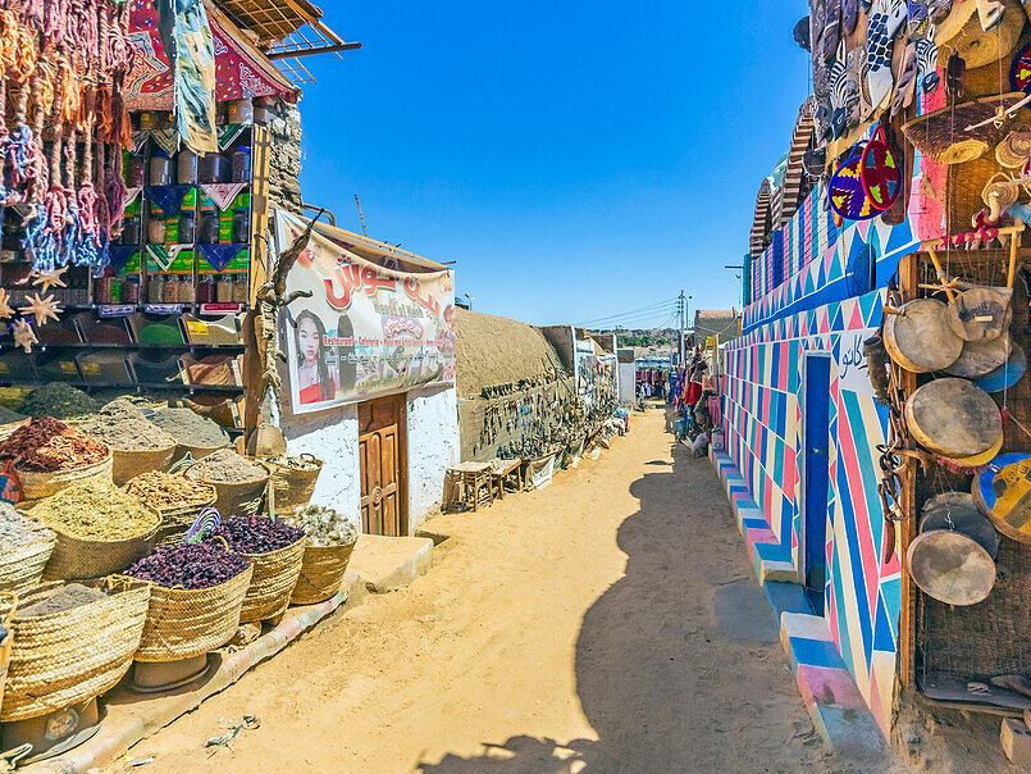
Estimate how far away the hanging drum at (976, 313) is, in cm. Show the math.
Edge pixels: (948, 312), (1010, 312)
Real size ≈ 26.8 cm
Size in the image = 1010 − 948 = 62 px
Focal length ≈ 590 px
Distance from the camera = focal length × real size / size in the image = 590 × 26.8 / 62 = 255.0 cm
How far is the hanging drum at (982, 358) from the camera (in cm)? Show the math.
Edge pixels: (946, 368), (1010, 353)
Real size ≈ 28.9 cm
Size in the image = √((1010 − 946)² + (368 − 353)²) = 66 px
Distance from the camera = focal length × real size / size in the image = 590 × 28.9 / 66 = 258.3 cm
